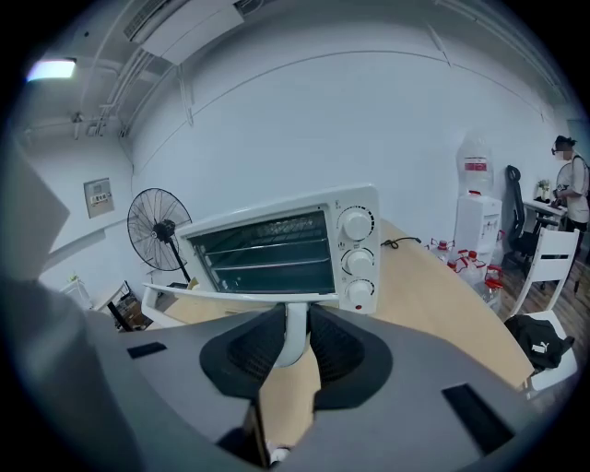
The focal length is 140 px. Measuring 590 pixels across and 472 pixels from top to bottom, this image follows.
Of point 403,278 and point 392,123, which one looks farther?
point 392,123

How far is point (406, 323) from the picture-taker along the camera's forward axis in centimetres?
21.7

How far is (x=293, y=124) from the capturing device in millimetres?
878

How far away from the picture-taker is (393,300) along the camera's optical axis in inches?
11.11

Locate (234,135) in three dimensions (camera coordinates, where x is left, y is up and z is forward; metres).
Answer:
(0.538, 0.886, 0.983)

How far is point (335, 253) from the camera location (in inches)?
8.53

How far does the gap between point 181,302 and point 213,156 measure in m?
1.256

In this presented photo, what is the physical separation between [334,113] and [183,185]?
1.643m

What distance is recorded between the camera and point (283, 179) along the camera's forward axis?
40.62 inches

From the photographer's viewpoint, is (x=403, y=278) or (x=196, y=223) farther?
(x=403, y=278)

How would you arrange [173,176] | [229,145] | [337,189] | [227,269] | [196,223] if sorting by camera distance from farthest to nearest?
[173,176] → [229,145] → [227,269] → [196,223] → [337,189]

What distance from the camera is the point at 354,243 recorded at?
7.94 inches

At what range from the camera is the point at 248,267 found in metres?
0.307

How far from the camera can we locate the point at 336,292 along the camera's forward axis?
0.247m

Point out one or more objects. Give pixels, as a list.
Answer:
- handle post (293, 333)

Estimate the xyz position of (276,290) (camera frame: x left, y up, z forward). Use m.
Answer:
(0.050, -0.128, 0.319)

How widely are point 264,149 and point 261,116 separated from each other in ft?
0.961

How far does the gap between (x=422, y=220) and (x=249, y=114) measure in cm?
167.9
